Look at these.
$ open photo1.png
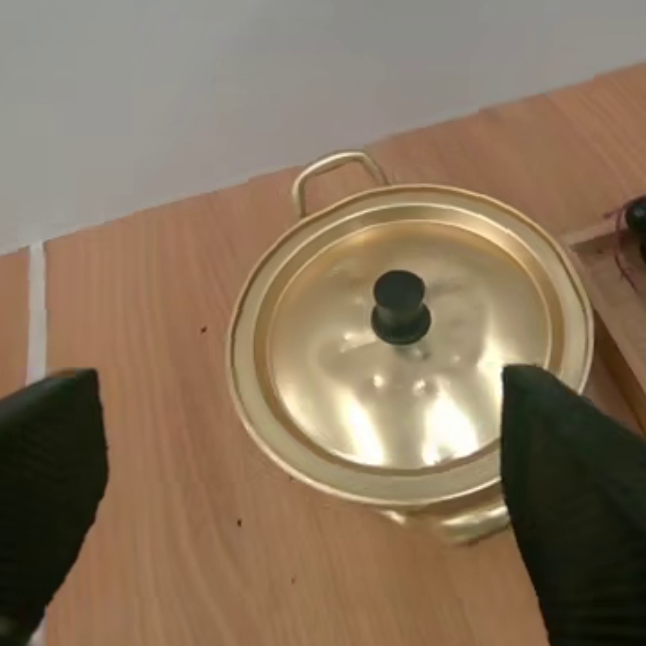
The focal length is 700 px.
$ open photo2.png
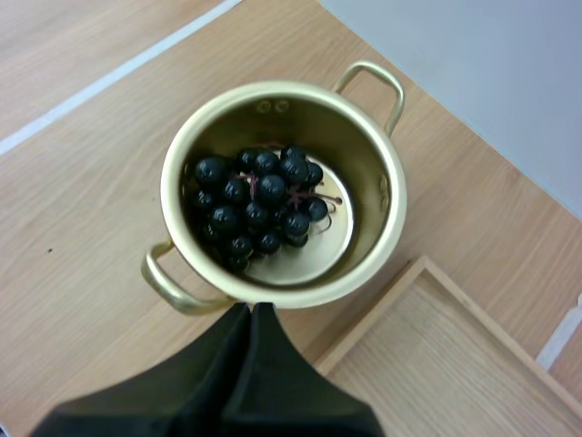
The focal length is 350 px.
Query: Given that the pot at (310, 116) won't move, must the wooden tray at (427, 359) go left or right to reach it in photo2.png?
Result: left
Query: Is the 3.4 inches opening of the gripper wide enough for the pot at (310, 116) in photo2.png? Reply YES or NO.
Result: NO
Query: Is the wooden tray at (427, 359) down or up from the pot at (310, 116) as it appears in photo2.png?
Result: down
